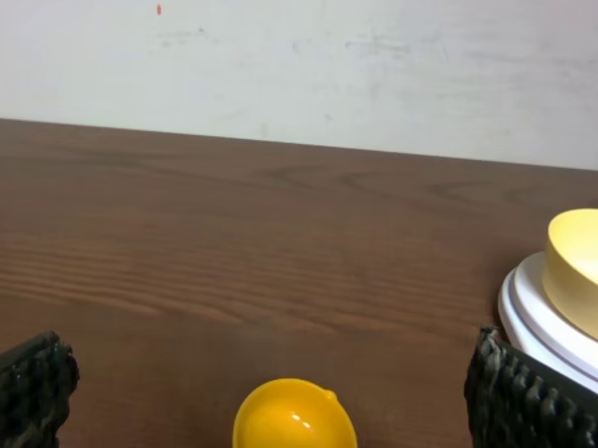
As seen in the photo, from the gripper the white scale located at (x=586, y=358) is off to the right.
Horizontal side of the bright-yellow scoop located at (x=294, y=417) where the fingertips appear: left
